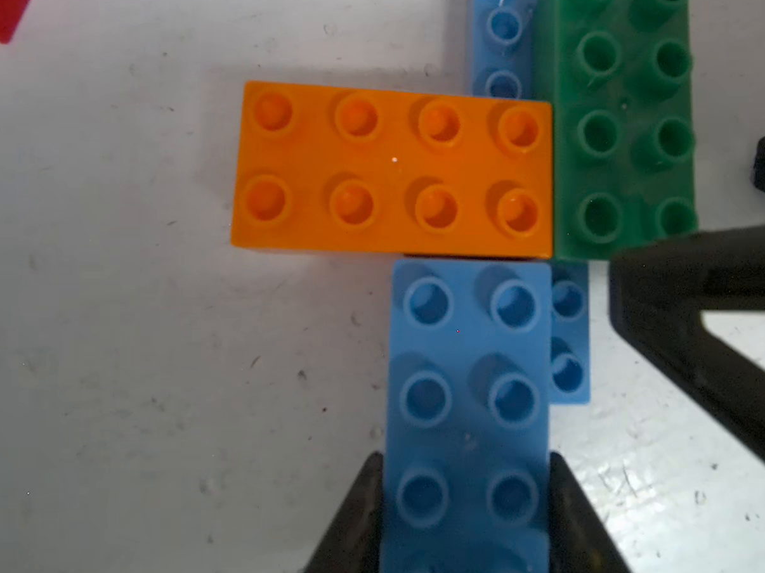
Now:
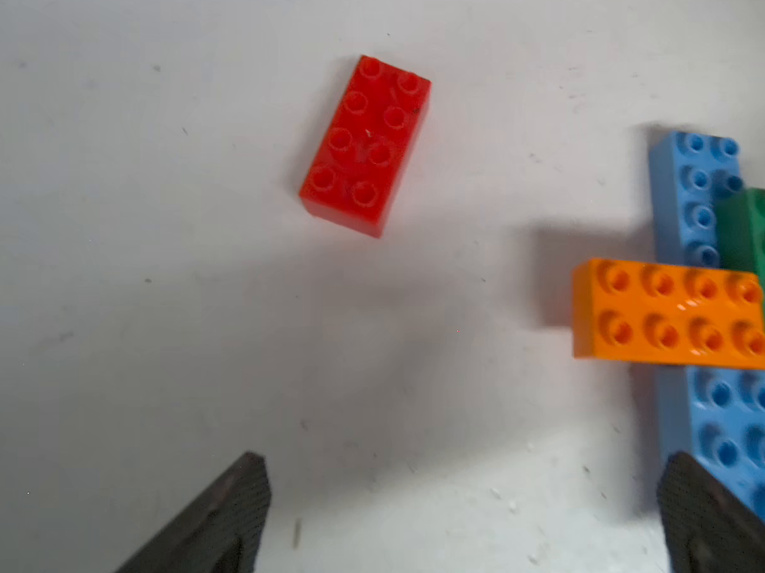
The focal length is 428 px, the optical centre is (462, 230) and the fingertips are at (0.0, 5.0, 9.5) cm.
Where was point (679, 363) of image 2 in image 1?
[379, 254]
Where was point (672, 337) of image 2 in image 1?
[363, 209]
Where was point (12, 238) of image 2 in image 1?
out of view
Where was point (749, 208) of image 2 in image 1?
out of view
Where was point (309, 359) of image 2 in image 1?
out of view
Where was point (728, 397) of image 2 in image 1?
[446, 306]
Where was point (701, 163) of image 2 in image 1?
out of view
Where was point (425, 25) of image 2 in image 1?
out of view
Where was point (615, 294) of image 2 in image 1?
[265, 136]
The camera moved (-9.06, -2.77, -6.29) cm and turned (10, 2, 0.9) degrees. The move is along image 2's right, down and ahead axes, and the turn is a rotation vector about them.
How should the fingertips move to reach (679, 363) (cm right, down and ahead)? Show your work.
Same point in image 1: (379, 254)
Lens distortion: small
Corrected for the turn = (379, 254) rotated by (-10, -2, -0.9) degrees = (362, 332)
Shift in x = 362 - 679 = -317 px
Pixels from centre = 362 - 462 = -100 px
Depth = (focal length * move right - pixels from centre * move ahead) / shift = (428 * (-9.06) - (-100) * (-6.29)) / (-317) = (-3877.68 - 629) / (-317) = -4506.68 / (-317) = 14.2 cm
Right of the camera ≈ 7.2 cm
Down from the camera ≈ 4.1 cm
From the fingertips = (right, down, depth) - fingertips = (7.2, 4.1, 14.2) - (0.0, 5.0, 9.5) = (7.2, -0.9, 4.7) cm
Is that point where the fingertips would close? no
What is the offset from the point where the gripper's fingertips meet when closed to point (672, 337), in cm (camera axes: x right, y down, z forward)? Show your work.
Same point in image 1: (363, 209)
Lens distortion: small
Corrected for the turn = (363, 209) rotated by (-10, -2, -0.9) degrees = (347, 286)
Shift in x = 347 - 672 = -325 px
Pixels from centre = 347 - 462 = -115 px
Depth = (focal length * move right - pixels from centre * move ahead) / shift = (428 * (-9.06) - (-115) * (-6.29)) / (-325) = (-3877.68 - 723.35) / (-325) = -4601.03 / (-325) = 14.2 cm
Right of the camera ≈ 7.0 cm
Down from the camera ≈ 3.3 cm
From the fingertips = (right, down, depth) - fingertips = (7.0, 3.3, 14.2) - (0.0, 5.0, 9.5) = (7.0, -1.7, 4.7) cm
Is that point where the fingertips would close? no
